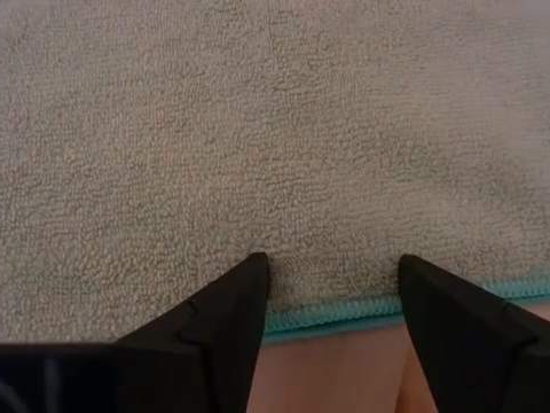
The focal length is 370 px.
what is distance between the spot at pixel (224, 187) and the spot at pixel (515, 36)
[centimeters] 11.7
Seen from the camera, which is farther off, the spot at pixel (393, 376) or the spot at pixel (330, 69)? spot at pixel (330, 69)
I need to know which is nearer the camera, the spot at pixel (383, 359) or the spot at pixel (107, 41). spot at pixel (383, 359)
